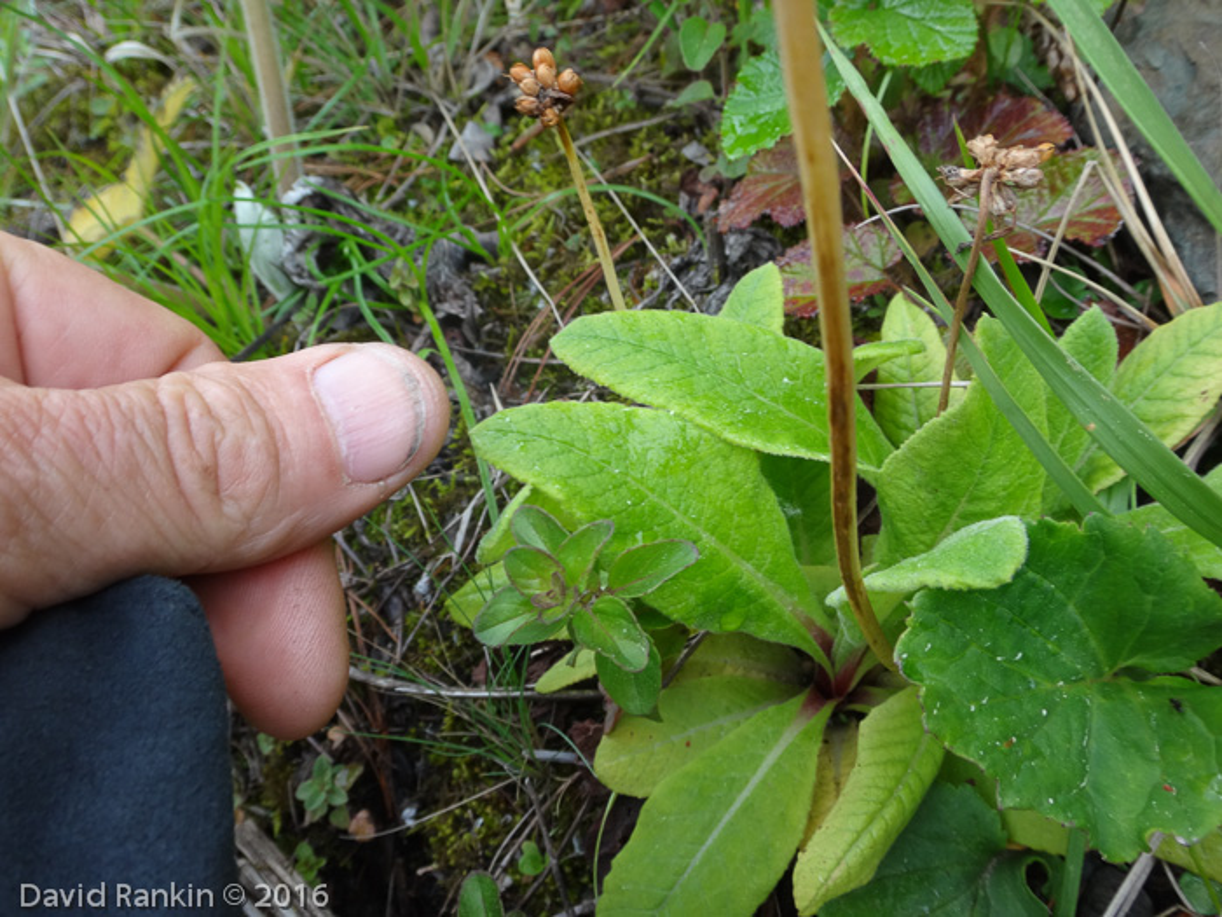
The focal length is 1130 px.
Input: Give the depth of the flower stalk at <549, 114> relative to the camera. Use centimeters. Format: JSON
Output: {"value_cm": 19.2}
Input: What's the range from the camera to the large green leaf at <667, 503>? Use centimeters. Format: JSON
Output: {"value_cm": 19.7}
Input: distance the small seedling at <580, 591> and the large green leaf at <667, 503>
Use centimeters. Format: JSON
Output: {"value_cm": 2.5}
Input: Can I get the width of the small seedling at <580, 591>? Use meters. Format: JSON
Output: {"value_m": 0.032}
